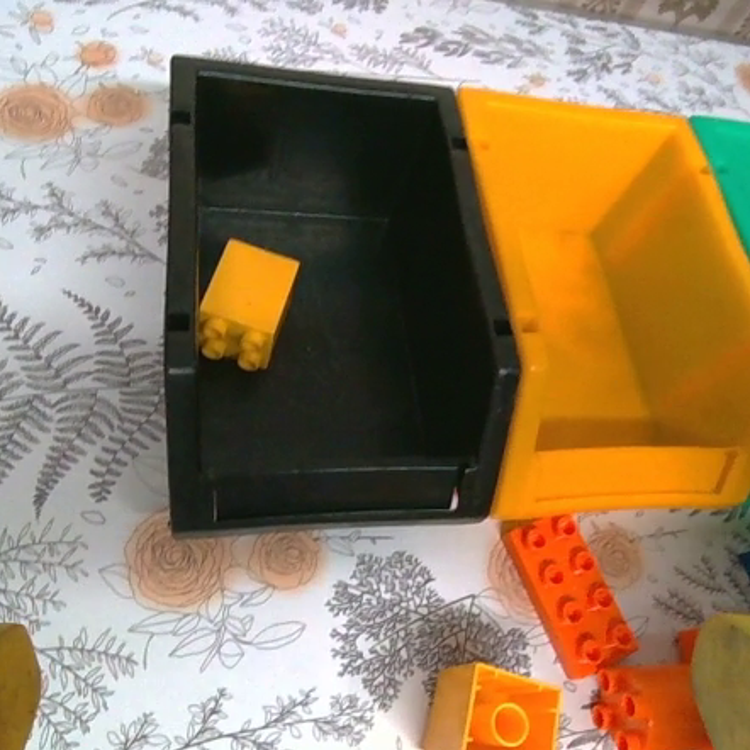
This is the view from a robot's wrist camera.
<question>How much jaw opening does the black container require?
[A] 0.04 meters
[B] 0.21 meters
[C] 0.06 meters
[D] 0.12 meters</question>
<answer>D</answer>
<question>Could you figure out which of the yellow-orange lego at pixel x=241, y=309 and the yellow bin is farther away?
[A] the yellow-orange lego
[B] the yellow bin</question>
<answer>B</answer>
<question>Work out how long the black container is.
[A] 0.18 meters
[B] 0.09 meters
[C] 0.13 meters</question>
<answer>A</answer>
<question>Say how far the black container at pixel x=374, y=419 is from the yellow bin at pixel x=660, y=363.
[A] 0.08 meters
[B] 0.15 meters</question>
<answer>B</answer>
